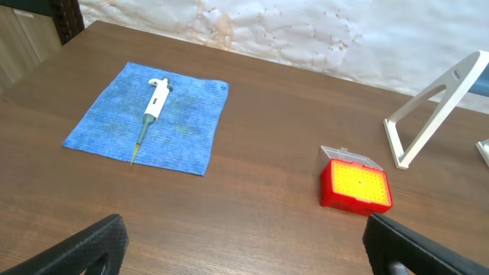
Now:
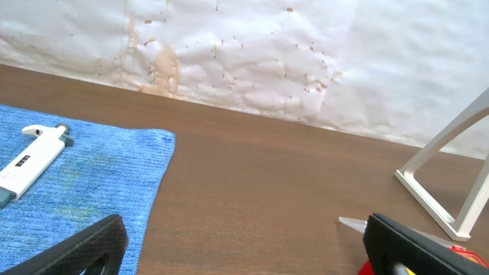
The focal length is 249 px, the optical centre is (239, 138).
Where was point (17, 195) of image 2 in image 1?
[156, 118]
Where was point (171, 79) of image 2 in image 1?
[227, 37]
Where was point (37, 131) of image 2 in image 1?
[155, 82]
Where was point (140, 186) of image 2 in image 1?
[209, 117]
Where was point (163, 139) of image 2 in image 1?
[221, 87]
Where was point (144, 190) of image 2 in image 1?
[211, 120]
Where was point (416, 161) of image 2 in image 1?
[401, 112]
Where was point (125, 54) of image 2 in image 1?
[195, 19]
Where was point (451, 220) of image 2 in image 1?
[401, 155]
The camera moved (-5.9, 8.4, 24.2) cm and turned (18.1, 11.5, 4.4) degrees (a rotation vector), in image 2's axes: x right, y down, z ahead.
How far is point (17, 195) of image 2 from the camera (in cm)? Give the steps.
Same point in image 1: (156, 118)
Lens distortion: small
Corrected for the turn = (156, 118) rotated by (-18.1, -11.5, -4.4) degrees = (93, 209)
Shift in x = 93 - 17 = 76 px
Pixels from centre = 93 - 239 = -146 px
Depth = (focal length × move right - pixels from centre × move ahead) / shift = (249 × (-5.9) - (-146) × 24.2) / 76 = (-1469.1 - (-3533.2)) / 76 = 2064.1 / 76 = 27.2 cm
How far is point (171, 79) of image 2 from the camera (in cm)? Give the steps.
Same point in image 1: (227, 37)
Lens distortion: small
Corrected for the turn = (227, 37) rotated by (-18.1, -11.5, -4.4) degrees = (174, 122)
Shift in y = 122 - 79 = 43 px
Pixels from centre = 122 - 138 = -16 px
Depth = (focal length × move down - pixels from centre × move ahead) / shift = (249 × 8.4 - (-16) × 24.2) / 43 = (2091.6 - (-387.2)) / 43 = 2478.8 / 43 = 57.6 cm
